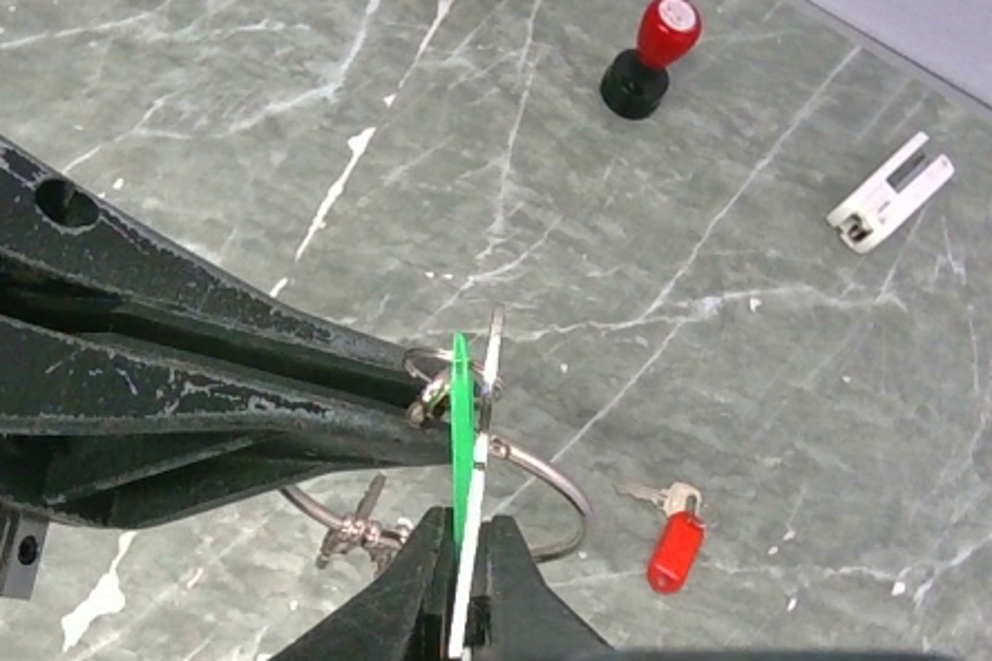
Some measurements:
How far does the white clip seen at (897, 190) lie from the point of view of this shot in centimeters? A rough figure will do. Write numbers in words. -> fifty-eight centimetres
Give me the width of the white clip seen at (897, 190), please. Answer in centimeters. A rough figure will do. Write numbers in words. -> four centimetres
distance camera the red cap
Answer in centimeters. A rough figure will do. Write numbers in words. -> fifty-one centimetres
